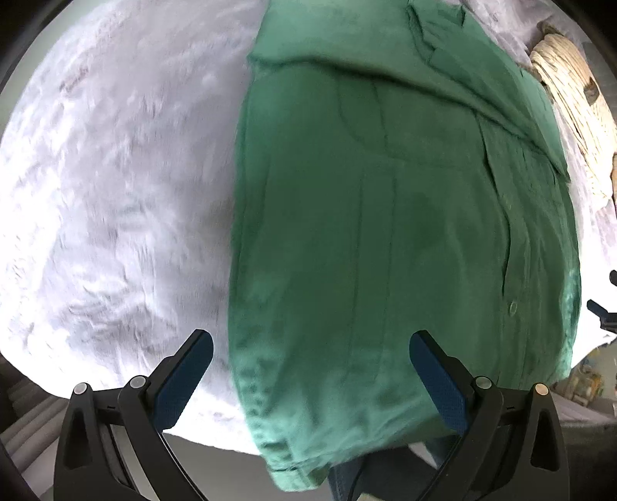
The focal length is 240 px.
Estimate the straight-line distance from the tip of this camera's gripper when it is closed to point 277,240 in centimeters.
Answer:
6.0

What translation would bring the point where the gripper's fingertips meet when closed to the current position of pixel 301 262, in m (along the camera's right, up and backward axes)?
(-0.004, 0.033, -0.031)

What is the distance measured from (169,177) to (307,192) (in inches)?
4.18

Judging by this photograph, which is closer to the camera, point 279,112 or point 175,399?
point 175,399

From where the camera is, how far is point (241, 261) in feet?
0.508

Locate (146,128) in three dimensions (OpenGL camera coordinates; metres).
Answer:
(-0.138, 0.113, -0.144)

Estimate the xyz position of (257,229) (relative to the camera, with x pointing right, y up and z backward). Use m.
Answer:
(-0.035, 0.021, -0.159)

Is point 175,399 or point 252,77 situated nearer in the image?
point 175,399

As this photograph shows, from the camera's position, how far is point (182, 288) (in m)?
0.152

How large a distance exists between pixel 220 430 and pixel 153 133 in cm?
25.9

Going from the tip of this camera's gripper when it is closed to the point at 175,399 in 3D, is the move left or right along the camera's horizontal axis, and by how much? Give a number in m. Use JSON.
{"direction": "left", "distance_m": 0.048}

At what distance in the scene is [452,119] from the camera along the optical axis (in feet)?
0.639

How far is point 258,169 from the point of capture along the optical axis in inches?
6.25

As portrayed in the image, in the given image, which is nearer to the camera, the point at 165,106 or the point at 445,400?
the point at 445,400

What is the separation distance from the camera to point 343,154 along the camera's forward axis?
172 millimetres

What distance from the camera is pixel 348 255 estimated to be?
172mm

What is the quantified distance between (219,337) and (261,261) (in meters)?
0.064

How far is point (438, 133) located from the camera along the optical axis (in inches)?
7.49

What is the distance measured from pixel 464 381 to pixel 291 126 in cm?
18.6

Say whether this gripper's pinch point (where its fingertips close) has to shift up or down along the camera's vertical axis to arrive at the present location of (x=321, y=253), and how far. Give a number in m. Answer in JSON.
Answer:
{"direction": "up", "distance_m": 0.040}

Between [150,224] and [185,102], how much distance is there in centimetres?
10.8

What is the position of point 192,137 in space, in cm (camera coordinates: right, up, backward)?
(-9.0, 9.6, -15.1)

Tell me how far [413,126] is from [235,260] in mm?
199

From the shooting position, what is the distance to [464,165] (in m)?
0.197

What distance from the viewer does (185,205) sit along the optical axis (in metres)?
0.152
